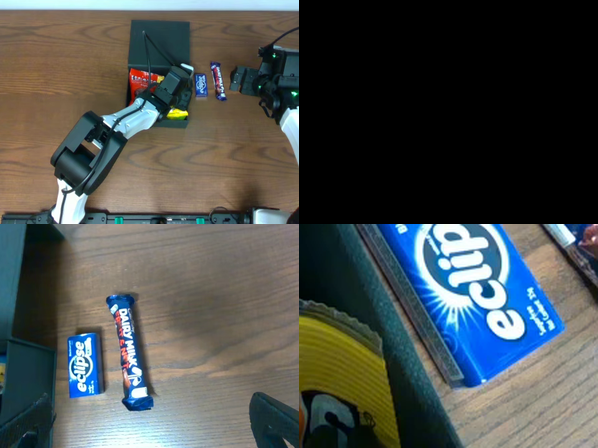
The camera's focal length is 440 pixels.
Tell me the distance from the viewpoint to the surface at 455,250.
Seen from the camera, the surface at 455,250 lies at a depth of 140 mm.
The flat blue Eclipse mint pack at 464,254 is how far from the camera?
The camera sees the flat blue Eclipse mint pack at 464,254 at a depth of 141 mm.
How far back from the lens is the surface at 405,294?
The camera is separated from the surface at 405,294 by 138 mm.
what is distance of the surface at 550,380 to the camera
The depth of the surface at 550,380 is 172 mm.
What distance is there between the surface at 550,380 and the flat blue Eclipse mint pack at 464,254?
A straight line from the surface at 550,380 to the flat blue Eclipse mint pack at 464,254 would be 60 mm long.
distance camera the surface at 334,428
Looking through the camera, the surface at 334,428 is about 88 mm away.
